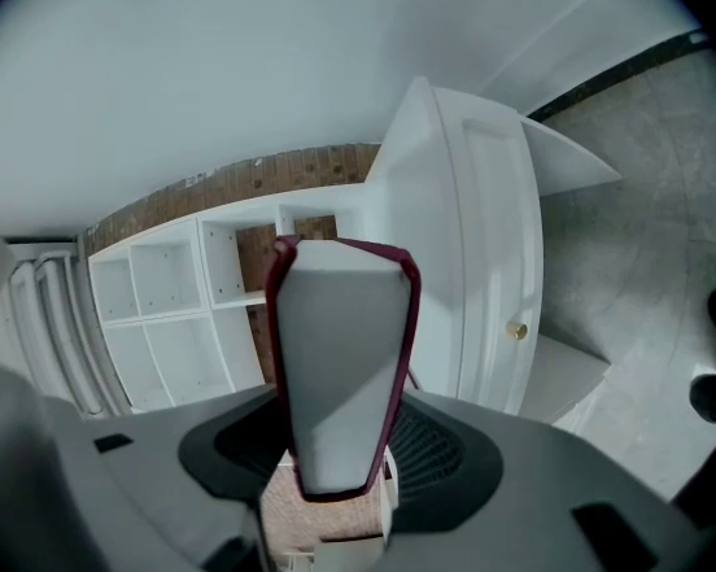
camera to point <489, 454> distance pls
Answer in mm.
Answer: 36
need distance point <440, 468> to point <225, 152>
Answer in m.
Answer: 0.967
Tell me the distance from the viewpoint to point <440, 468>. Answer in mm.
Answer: 47
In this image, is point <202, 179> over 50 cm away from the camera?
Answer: Yes.
